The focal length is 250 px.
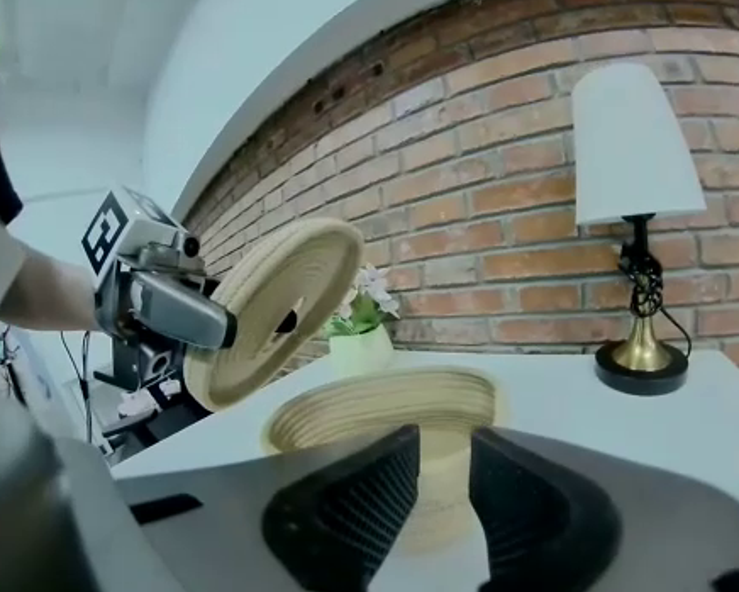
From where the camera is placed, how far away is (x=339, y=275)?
28.2 centimetres

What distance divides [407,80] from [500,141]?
250 mm

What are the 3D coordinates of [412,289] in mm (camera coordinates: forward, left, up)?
(538, -90, 15)

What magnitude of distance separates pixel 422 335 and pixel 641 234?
439 mm

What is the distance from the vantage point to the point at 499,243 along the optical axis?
0.40 meters

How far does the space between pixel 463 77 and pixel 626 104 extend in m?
0.32

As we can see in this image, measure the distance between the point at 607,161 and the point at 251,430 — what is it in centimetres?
60.2

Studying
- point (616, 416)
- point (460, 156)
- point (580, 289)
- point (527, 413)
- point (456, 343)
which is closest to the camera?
point (616, 416)

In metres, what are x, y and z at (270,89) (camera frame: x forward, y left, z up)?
(0.567, 0.281, 0.518)

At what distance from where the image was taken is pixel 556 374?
0.30m

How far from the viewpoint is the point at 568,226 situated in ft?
1.03

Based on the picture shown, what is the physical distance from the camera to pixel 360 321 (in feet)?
1.64

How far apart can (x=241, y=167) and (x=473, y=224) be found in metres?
0.92

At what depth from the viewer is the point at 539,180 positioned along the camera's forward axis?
0.33 m

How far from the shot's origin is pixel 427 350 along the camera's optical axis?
54.4 cm

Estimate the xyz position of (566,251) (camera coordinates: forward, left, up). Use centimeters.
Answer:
(32.4, -30.7, 7.5)

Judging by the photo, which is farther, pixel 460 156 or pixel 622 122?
pixel 460 156

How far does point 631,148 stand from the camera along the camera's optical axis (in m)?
0.15

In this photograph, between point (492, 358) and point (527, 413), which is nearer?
point (527, 413)

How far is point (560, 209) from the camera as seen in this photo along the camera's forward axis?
1.044 feet

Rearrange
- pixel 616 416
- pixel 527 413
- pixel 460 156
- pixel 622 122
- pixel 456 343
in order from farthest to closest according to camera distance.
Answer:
pixel 456 343 → pixel 460 156 → pixel 527 413 → pixel 616 416 → pixel 622 122

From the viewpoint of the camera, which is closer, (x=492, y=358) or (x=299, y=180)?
(x=492, y=358)

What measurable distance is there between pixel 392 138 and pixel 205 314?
497 millimetres
